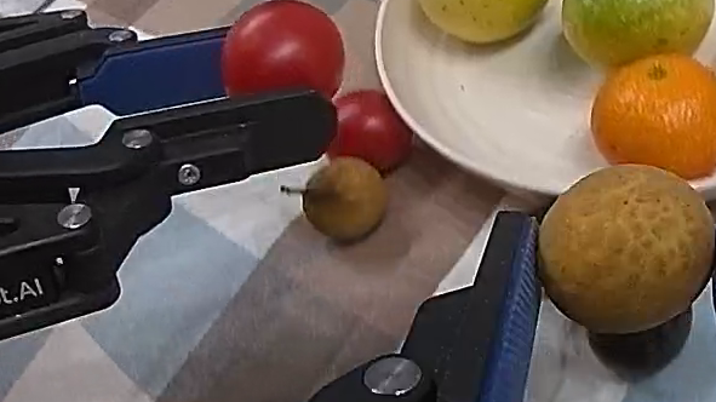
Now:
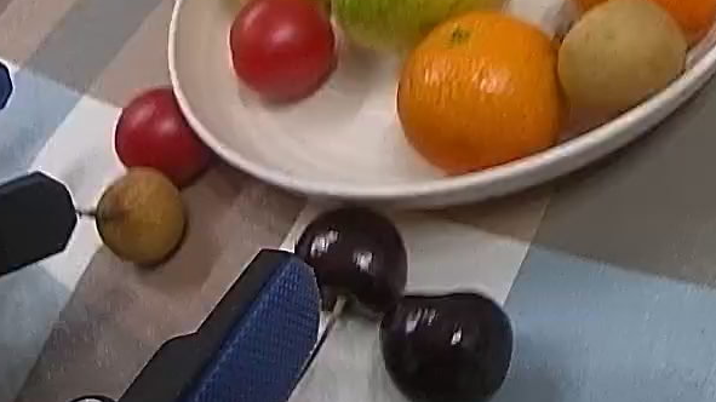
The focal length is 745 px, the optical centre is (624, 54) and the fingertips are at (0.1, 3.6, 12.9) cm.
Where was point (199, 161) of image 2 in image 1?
[398, 156]
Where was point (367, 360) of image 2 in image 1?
[559, 330]
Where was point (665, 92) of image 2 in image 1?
out of view
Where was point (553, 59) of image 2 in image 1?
out of view
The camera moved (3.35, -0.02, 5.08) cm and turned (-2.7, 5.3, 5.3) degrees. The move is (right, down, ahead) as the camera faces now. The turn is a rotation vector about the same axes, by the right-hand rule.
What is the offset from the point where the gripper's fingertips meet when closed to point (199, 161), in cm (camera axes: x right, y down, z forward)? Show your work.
Match in image 1: (398, 156)
Lens distortion: too large to triangulate
Depth ≈ 21.8 cm
Right of the camera ≈ -14.2 cm
Down from the camera ≈ 3.6 cm
Offset = (right, down, depth) - fingertips = (-14.2, 3.6, 21.8) - (0.1, 3.6, 12.9) = (-14.3, 0.0, 8.9) cm
Between the fingers? no
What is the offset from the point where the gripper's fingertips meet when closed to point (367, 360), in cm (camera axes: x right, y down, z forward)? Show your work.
Match in image 1: (559, 330)
Lens distortion: too large to triangulate
Depth ≈ 17.5 cm
Right of the camera ≈ -6.7 cm
Down from the camera ≈ 8.0 cm
Offset = (right, down, depth) - fingertips = (-6.7, 8.0, 17.5) - (0.1, 3.6, 12.9) = (-6.8, 4.4, 4.6) cm
Between the fingers? no
